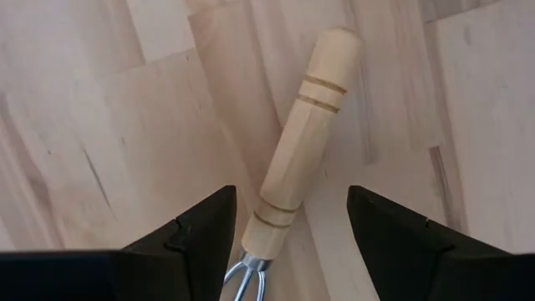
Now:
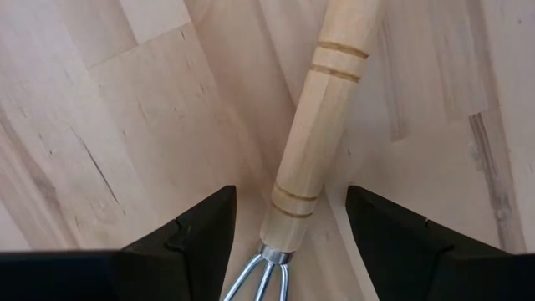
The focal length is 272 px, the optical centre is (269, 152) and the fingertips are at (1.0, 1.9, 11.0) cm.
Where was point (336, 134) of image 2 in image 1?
[316, 155]
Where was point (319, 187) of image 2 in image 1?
[299, 202]
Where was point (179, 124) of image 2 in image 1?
[176, 136]
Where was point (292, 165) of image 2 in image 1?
[276, 179]
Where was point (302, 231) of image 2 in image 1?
[280, 240]
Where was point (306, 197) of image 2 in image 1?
[286, 209]
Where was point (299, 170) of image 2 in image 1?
[282, 185]
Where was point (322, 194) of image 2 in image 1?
[301, 208]
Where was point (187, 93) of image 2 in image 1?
[186, 110]
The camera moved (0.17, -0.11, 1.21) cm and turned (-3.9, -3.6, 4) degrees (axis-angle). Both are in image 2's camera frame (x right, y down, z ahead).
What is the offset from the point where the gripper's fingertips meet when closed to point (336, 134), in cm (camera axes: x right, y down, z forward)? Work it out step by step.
In image 1: (316, 155)
Lens distortion: small
Corrected for the turn = (316, 155) rotated by (3.9, 3.6, -4) degrees = (333, 132)
Disparity in x = 333 − 336 = -3 px, too small to triangulate
Depth ≈ 9.1 cm
Right of the camera = (x − centre x) × depth / focal length = (336 − 269) × 9.1 / 272 = 2.2 cm
Down from the camera = (y − centre y) × depth / focal length = (134 − 152) × 9.1 / 272 = -0.6 cm
From the fingertips = (right, down, depth) − fingertips = (2.2, -0.6, 9.1) − (1.0, 1.9, 11.0) = (1.2, -2.5, -1.9) cm
If I closed now, would that point be between the fingertips? no
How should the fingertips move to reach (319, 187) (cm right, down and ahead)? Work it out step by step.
In image 1: (299, 202)
Lens distortion: small
Corrected for the turn = (299, 202) rotated by (3.9, 3.6, -4) degrees = (319, 181)
Disparity in y = 181 − 187 = -6 px, too small to triangulate
Depth ≈ 9.8 cm
Right of the camera = (x − centre x) × depth / focal length = (319 − 269) × 9.8 / 272 = 1.8 cm
Down from the camera = (y − centre y) × depth / focal length = (187 − 152) × 9.8 / 272 = 1.3 cm
From the fingertips = (right, down, depth) − fingertips = (1.8, 1.3, 9.8) − (1.0, 1.9, 11.0) = (0.8, -0.6, -1.2) cm
If I closed now, would that point be between the fingertips? maybe
